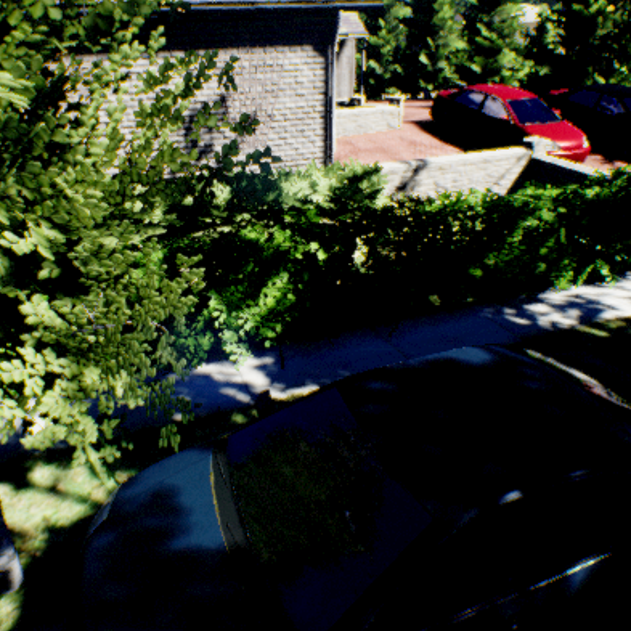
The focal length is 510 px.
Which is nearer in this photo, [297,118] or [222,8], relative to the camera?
[222,8]

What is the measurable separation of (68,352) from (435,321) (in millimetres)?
6217

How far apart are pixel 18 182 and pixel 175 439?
152cm

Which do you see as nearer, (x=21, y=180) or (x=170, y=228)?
(x=21, y=180)

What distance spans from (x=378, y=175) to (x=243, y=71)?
3422mm

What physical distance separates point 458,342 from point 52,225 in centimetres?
615

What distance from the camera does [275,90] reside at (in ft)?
31.3

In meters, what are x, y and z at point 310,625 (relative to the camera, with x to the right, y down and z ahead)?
(-0.06, 1.65, 3.04)

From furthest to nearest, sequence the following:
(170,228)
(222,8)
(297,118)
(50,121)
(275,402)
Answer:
1. (297,118)
2. (170,228)
3. (222,8)
4. (275,402)
5. (50,121)

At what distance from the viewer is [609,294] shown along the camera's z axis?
30.3 ft

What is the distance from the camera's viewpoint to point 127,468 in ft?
17.5

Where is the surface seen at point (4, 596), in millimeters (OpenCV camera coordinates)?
(-2485, 2210, 4071)

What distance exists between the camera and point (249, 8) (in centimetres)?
832

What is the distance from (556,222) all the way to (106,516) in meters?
7.34

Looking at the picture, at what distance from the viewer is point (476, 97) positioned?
1568 centimetres

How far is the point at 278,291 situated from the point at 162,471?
340 centimetres

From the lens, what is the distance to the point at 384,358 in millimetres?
7320

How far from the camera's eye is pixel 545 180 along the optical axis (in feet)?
41.6

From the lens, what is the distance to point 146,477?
3947 mm

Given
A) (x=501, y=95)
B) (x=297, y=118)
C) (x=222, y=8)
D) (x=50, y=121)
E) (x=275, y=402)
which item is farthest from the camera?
(x=501, y=95)

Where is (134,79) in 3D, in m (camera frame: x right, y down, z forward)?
(-3.23, -4.21, 8.37)

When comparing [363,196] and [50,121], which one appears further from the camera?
[363,196]

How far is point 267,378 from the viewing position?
6828 mm
